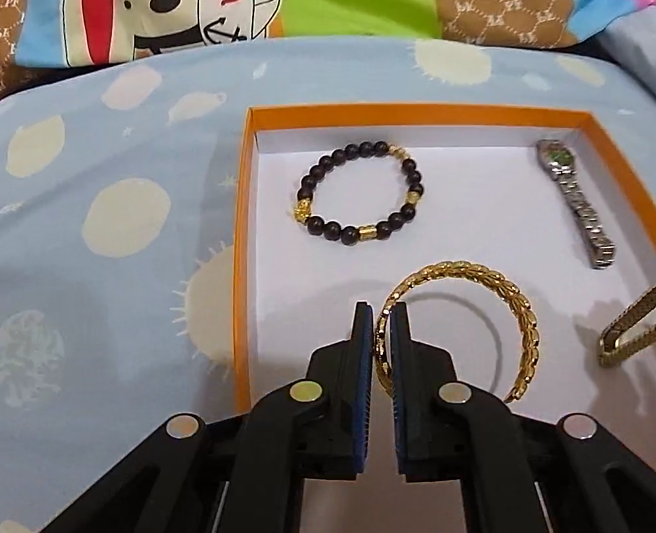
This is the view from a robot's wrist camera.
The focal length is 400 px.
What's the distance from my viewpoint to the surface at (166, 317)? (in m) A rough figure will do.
0.16m, roughly.
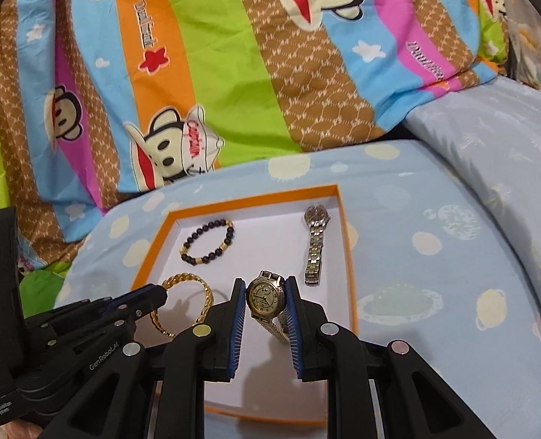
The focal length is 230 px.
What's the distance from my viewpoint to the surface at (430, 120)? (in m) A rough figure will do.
0.26m, roughly.
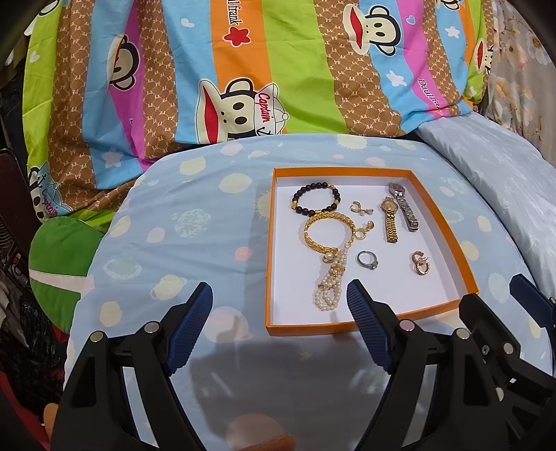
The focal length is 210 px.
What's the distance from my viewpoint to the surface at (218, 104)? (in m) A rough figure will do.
0.41m, roughly.
